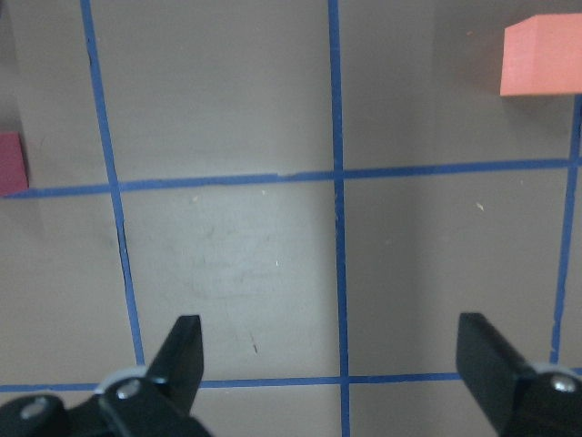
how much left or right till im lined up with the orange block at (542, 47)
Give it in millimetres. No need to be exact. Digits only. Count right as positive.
187

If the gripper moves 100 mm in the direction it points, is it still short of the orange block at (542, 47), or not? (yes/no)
yes

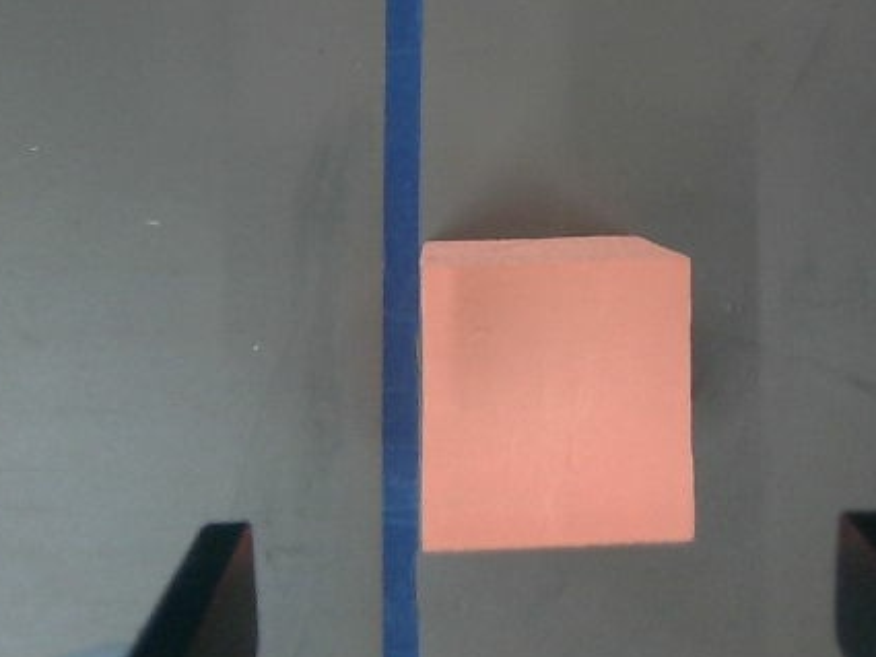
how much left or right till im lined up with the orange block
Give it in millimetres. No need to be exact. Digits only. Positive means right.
7

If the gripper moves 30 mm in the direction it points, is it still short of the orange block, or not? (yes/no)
yes

